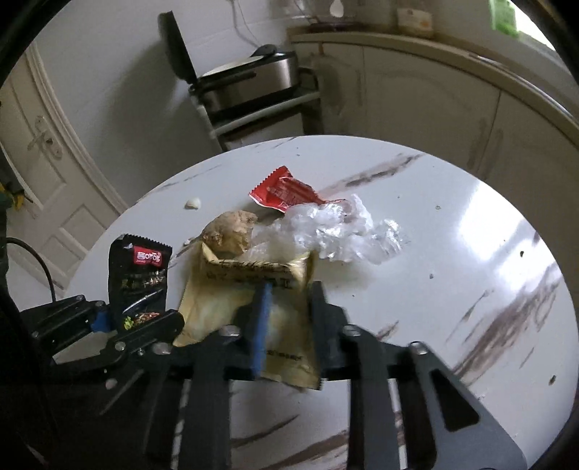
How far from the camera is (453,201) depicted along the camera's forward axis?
0.150 metres

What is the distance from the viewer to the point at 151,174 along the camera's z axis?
89.7cm

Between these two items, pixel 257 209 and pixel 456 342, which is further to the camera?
pixel 257 209

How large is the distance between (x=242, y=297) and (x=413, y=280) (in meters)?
0.106

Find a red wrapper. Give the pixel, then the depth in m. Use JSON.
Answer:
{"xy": [285, 191], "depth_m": 0.162}

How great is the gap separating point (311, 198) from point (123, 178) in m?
1.067

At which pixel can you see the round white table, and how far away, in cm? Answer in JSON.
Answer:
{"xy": [452, 202], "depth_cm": 15.0}

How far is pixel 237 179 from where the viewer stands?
0.705 ft

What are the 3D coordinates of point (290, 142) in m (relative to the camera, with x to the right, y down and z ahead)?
(0.005, -0.104, 0.241)

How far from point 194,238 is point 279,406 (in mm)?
143

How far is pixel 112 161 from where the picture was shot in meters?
0.752

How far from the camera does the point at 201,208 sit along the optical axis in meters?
0.199

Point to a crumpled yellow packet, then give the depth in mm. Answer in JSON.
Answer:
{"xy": [224, 307], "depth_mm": 123}

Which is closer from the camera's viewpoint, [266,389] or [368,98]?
[266,389]

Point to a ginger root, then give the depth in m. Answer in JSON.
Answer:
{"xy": [231, 231], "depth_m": 0.138}

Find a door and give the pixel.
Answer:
(47, 162)

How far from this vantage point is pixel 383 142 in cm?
21.3

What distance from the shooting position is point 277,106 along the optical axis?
66.1 cm

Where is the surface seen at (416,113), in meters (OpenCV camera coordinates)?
(0.344, -0.318, 0.456)

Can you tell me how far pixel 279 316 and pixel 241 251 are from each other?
0.049m

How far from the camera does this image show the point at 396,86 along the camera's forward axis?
459 mm

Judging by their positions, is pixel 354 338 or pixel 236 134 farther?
pixel 236 134
